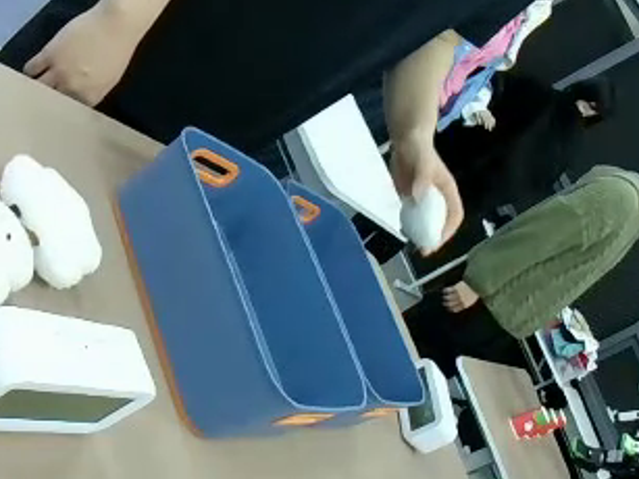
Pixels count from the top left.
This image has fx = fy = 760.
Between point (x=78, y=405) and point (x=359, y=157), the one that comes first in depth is point (x=78, y=405).
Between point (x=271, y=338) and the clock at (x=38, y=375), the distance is 426 mm.
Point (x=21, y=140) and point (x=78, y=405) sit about 270 mm from each other.
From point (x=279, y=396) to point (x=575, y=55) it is 4906 mm.
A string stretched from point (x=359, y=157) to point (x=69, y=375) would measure 1503 mm.
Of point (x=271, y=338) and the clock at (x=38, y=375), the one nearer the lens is the clock at (x=38, y=375).
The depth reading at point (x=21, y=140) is 601 mm.
